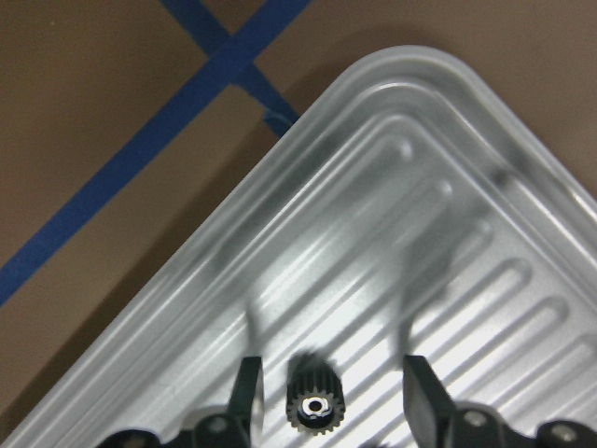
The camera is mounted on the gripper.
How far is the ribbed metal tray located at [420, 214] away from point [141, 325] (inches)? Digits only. 4.3
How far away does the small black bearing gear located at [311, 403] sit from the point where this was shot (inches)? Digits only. 6.3
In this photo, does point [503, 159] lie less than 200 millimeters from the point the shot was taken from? Yep.
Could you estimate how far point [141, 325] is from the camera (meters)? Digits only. 0.162
